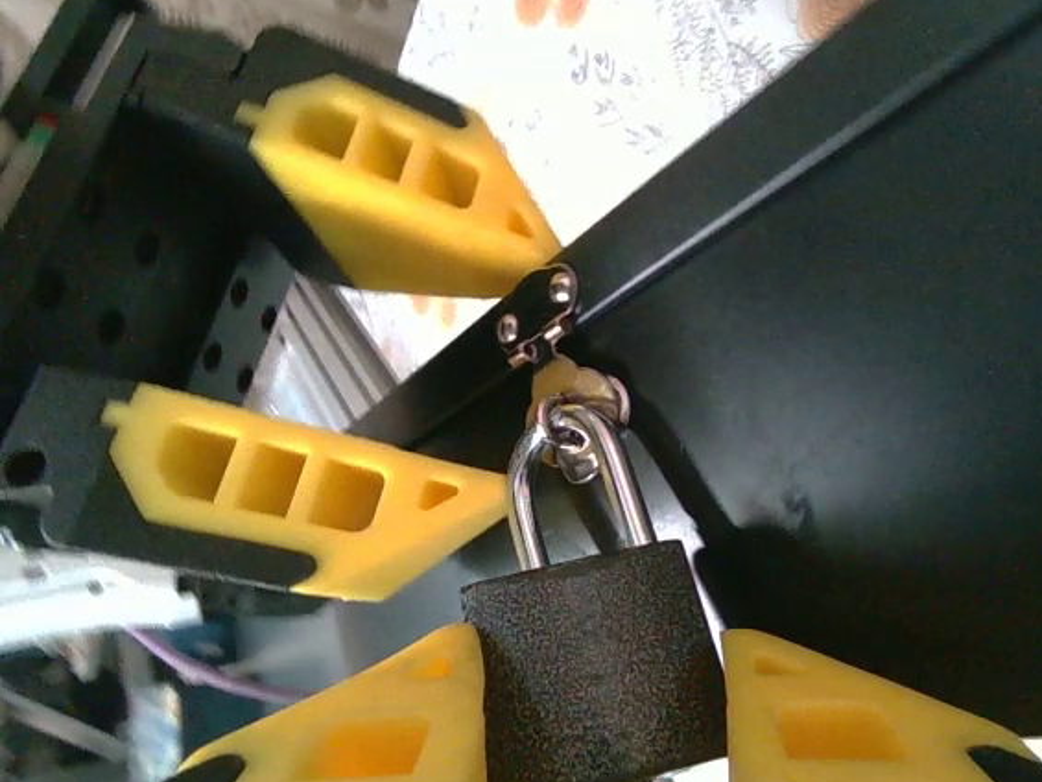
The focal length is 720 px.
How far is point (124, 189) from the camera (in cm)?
12.5
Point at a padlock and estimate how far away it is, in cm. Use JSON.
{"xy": [603, 687], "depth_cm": 8.7}
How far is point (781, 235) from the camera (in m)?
0.10
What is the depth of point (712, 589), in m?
0.11
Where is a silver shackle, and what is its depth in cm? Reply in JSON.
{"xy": [576, 419], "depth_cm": 11.3}
